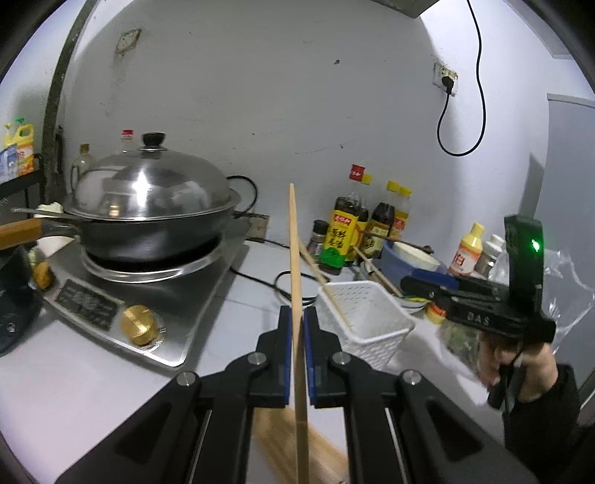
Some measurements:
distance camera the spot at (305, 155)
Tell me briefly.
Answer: Seen from the camera, the spot at (305, 155) lies at a depth of 55.1cm.
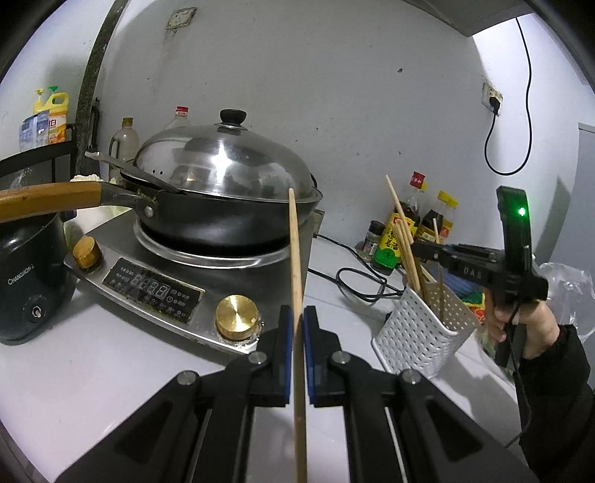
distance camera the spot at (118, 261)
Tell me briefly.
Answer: Seen from the camera, the spot at (118, 261) lies at a depth of 22.3cm.
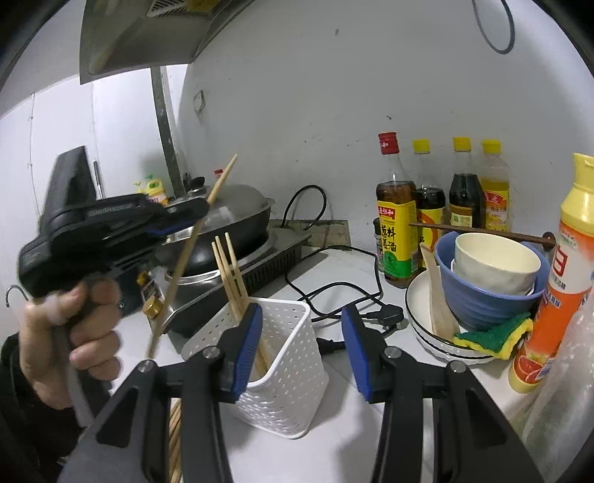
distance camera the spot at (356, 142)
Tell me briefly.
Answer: Seen from the camera, the spot at (356, 142) lies at a depth of 45.0cm.
